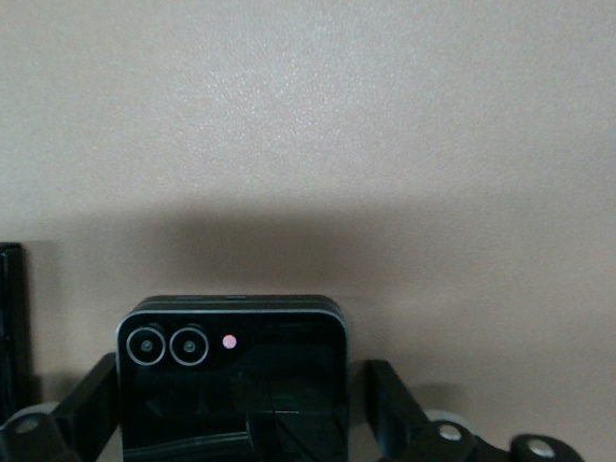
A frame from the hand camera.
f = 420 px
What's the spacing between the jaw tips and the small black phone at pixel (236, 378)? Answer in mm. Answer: 40
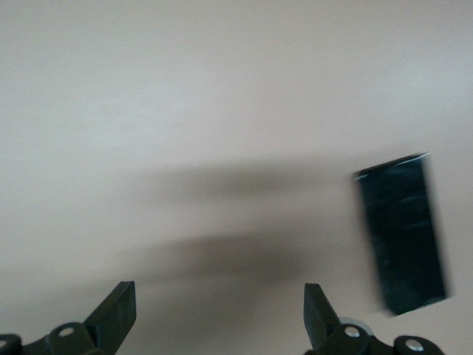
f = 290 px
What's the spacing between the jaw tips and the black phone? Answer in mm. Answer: 205
